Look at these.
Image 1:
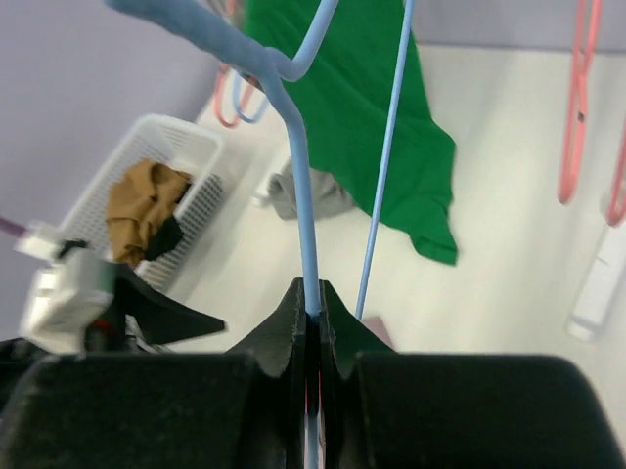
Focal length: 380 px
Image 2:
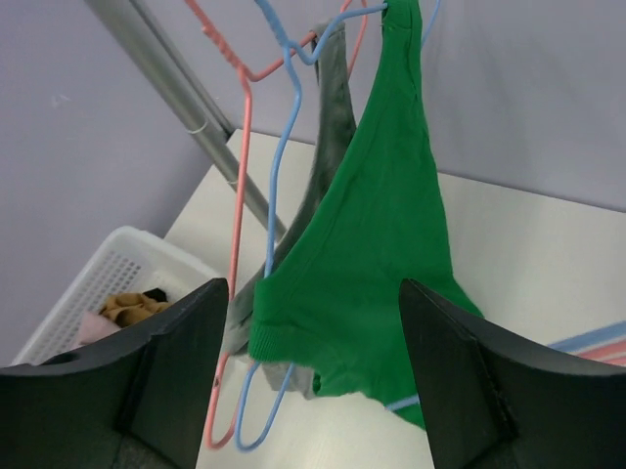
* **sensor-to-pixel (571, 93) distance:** 406 mm.
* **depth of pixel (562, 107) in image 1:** 570 mm.
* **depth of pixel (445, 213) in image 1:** 559 mm.
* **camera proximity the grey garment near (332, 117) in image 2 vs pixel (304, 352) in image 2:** Pixel (304, 352) in image 2.
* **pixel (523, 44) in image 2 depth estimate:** 381 mm.
